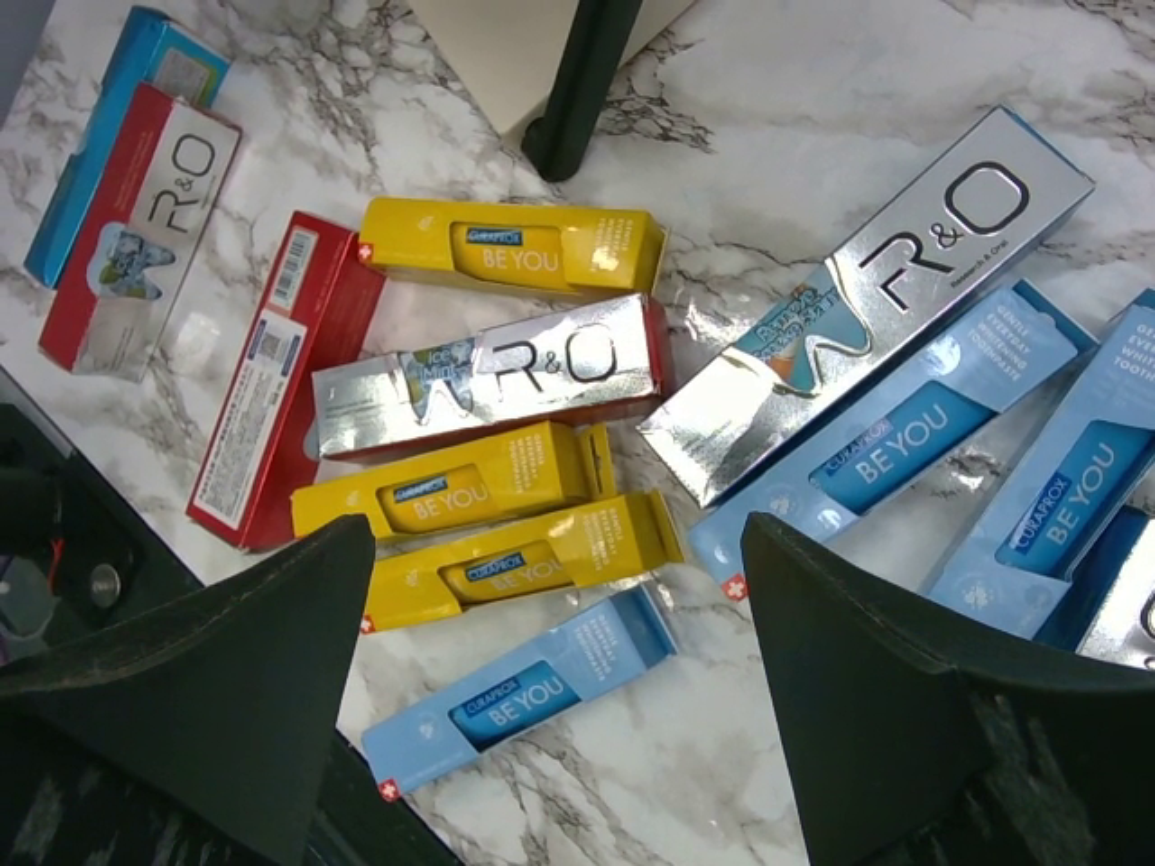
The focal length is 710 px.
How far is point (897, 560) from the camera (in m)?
0.301
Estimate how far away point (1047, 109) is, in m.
0.289
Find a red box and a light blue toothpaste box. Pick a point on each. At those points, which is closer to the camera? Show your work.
Red box: at (318, 302), depth ≈ 37.9 cm
Light blue toothpaste box: at (1013, 341), depth ≈ 26.2 cm
Depths: 26.2 < 37.9
Closer: light blue toothpaste box
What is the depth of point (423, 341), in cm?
40.0
